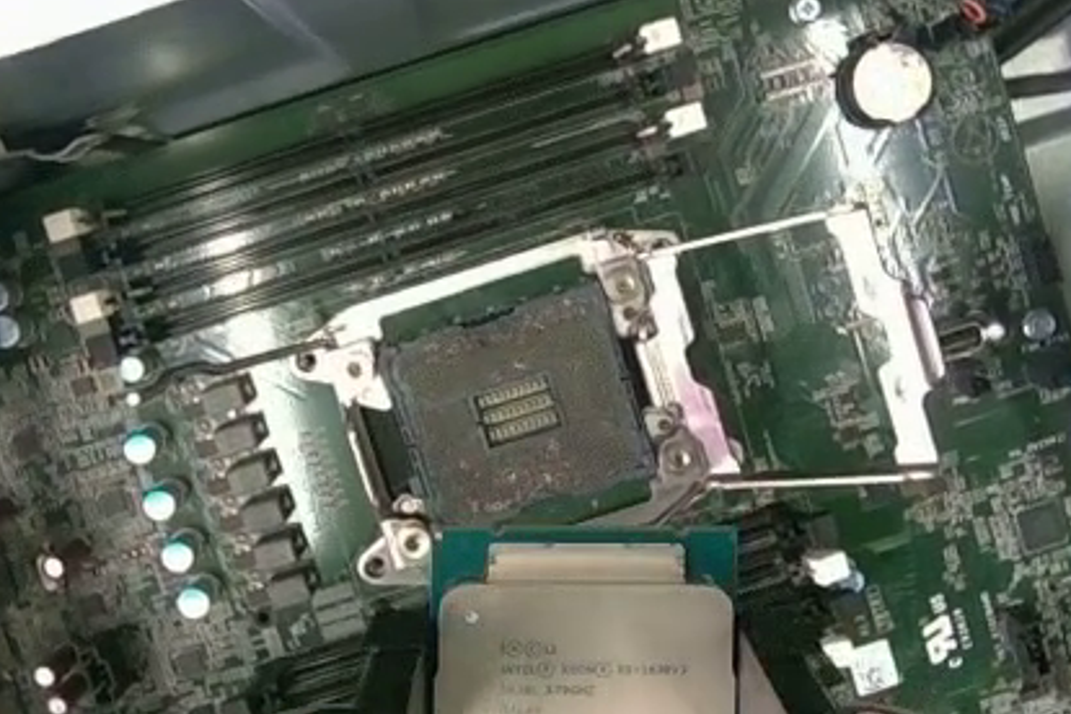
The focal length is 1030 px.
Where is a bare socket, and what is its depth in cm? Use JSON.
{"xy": [513, 407], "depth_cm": 26.0}
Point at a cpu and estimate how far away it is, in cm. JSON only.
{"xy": [585, 684], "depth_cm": 14.2}
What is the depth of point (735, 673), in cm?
14.4
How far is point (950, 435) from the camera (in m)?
0.266
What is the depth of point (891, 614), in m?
0.269
